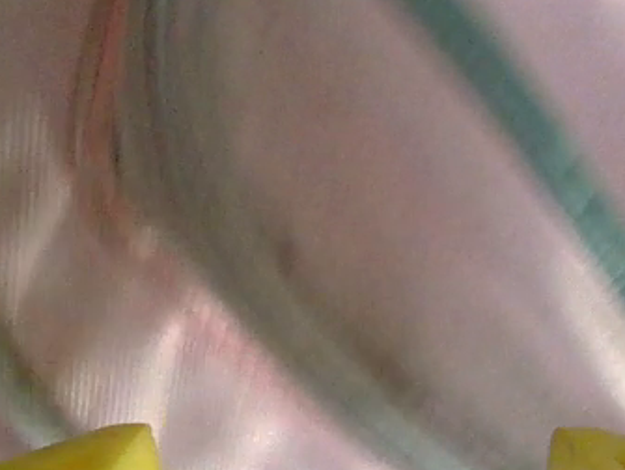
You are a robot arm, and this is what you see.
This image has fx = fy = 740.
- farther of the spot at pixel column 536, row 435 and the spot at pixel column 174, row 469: spot at pixel column 536, row 435
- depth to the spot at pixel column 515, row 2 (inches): 5
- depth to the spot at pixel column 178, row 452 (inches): 5
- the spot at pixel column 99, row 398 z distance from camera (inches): 5
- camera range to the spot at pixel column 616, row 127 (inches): 6
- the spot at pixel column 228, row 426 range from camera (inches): 5
